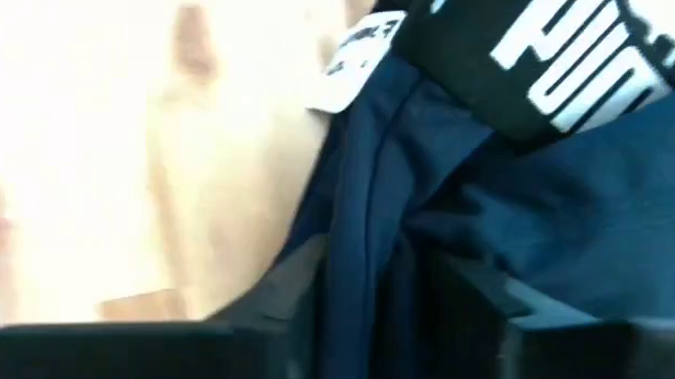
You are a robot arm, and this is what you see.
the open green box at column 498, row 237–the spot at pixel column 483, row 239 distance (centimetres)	Not in this picture
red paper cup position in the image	No red paper cup in this image
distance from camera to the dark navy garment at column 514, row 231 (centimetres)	10.3
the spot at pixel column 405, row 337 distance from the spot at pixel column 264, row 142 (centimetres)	9.2
